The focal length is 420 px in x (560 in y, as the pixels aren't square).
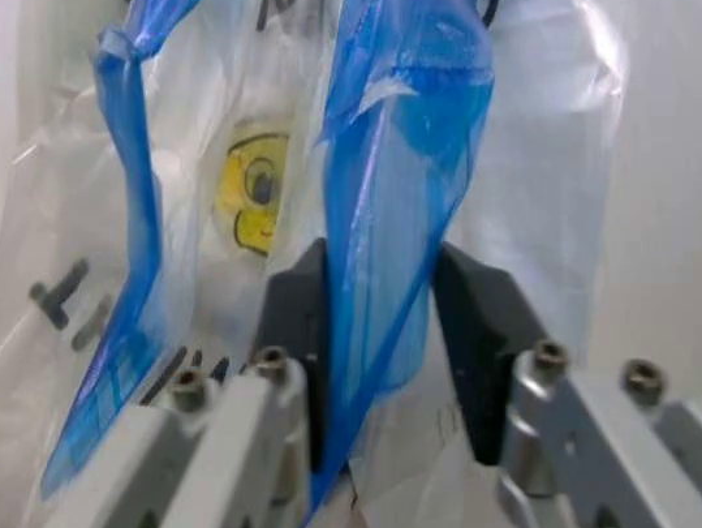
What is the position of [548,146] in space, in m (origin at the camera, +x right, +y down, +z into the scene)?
(0.069, -0.031, 0.150)

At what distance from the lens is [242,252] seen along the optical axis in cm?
24.2

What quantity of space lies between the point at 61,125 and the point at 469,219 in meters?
0.25

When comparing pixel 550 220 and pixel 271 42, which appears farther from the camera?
pixel 271 42

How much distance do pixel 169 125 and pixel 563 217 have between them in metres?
0.22

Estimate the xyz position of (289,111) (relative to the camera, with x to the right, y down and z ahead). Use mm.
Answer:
(-34, -63, 233)

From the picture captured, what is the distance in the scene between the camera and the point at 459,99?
121mm

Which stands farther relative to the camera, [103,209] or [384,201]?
[103,209]

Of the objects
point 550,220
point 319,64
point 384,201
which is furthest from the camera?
point 319,64

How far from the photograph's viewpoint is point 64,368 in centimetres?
27.0

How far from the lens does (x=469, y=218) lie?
0.18 meters

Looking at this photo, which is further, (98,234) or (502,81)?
(98,234)

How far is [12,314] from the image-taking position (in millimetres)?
418

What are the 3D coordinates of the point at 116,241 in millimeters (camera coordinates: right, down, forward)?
(-148, -10, 261)

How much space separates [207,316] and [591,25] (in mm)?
216

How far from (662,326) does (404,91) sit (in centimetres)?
17.7

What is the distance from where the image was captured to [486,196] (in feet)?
0.57

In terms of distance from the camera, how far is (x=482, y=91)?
0.12 m

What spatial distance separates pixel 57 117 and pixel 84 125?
0.02 metres

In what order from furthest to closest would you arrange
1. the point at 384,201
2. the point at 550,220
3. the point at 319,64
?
1. the point at 319,64
2. the point at 550,220
3. the point at 384,201

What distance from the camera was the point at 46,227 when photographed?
26.8 cm

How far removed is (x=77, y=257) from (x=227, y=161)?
11.5 centimetres

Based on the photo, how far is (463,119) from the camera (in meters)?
0.12
